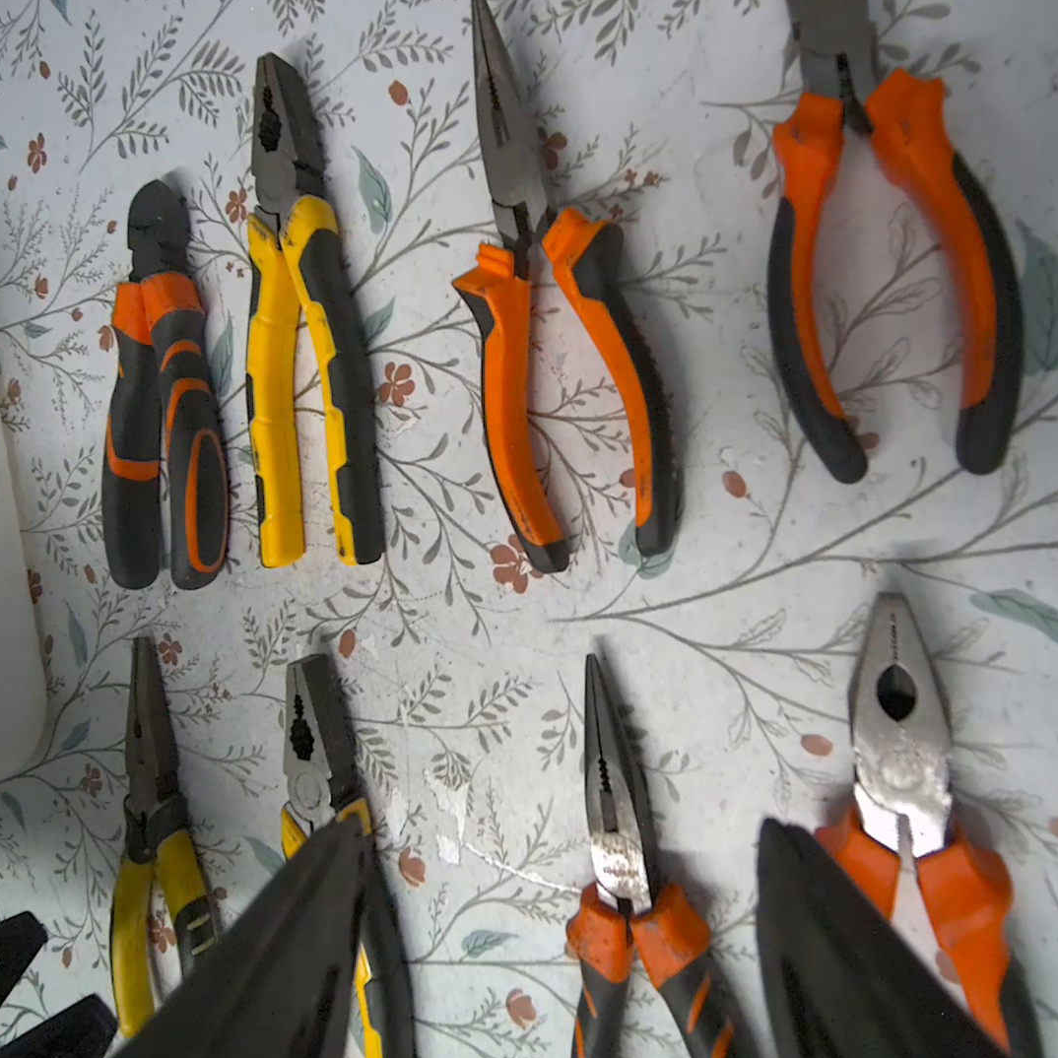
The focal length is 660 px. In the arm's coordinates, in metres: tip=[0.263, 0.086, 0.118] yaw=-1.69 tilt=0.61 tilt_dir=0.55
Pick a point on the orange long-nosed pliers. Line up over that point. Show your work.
Orange long-nosed pliers: at (621, 888)
Spot straight below the gripper: (720, 669)
Offset right in the picture ≈ -0.027 m
Offset up in the picture ≈ -0.062 m
Picture right, in the arm's axes = (cos(yaw), sin(yaw)) = (cos(-1.69), sin(-1.69)) = (-0.119, -0.993)
Picture up, in the arm's axes = (-sin(yaw), cos(yaw)) = (0.993, -0.119)
Move = offset right × picture right + offset up × picture up = -0.027 × (-0.119, -0.993) + (-0.062) × (0.993, -0.119) = (-0.058, 0.034) m
Target = tip + move = (0.263, 0.086) + (-0.058, 0.034) = (0.205, 0.120) m
Length of the move = √((-0.058)² + 0.034²) = 0.067 m
Lined up already (within 0.02 m)? 0.067 ≥ 0.02, so no
